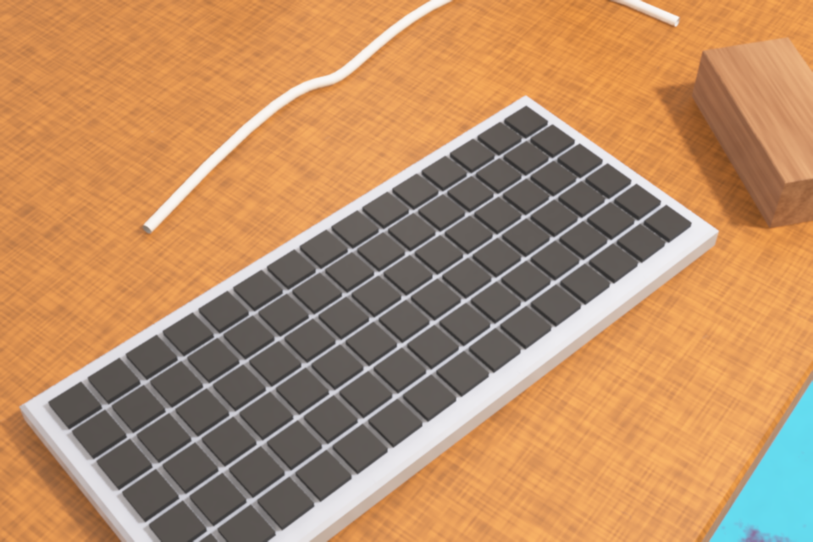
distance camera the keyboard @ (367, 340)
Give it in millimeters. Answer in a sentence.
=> Looking through the camera, the keyboard @ (367, 340) is about 522 millimetres away.
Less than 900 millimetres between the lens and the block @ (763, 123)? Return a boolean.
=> True
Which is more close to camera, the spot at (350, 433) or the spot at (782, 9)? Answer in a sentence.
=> Of the spot at (350, 433) and the spot at (782, 9), the one in front from the camera's view is the spot at (350, 433).
